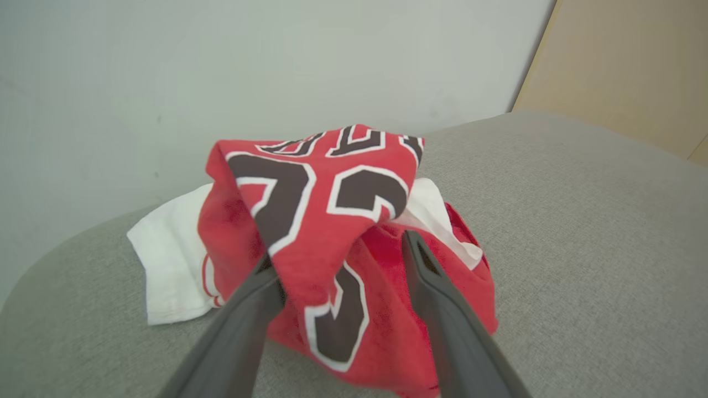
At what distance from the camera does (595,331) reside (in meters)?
0.160

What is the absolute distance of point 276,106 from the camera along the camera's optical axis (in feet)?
1.666

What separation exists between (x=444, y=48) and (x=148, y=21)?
0.611m

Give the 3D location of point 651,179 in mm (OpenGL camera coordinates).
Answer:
(386, 53, -325)

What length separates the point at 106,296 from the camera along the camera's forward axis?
0.185 meters

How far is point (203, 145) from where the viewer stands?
1.552 feet

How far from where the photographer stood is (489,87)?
855 millimetres

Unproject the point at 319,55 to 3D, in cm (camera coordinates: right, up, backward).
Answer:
(-6.1, 31.0, -50.0)

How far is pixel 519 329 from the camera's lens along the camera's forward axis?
0.526ft

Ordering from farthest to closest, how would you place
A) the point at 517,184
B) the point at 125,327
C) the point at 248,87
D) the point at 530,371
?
the point at 248,87 > the point at 517,184 > the point at 125,327 > the point at 530,371

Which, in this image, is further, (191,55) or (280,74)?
(280,74)

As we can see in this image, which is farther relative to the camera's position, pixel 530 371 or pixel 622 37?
pixel 622 37

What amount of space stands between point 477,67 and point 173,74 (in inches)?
30.03

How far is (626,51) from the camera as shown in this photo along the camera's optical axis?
2.245 feet

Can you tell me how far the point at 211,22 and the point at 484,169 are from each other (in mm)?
434

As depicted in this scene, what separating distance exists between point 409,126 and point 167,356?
0.727m

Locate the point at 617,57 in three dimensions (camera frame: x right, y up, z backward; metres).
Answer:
(0.745, 0.460, -0.706)

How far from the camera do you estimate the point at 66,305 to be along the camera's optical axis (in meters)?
0.185

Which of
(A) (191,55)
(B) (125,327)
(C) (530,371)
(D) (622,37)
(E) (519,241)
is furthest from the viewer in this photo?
(D) (622,37)

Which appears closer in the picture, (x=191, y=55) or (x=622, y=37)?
(x=191, y=55)

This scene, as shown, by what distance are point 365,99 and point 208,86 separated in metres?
0.325

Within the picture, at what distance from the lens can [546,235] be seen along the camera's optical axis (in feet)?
0.742

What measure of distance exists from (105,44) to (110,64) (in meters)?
0.025
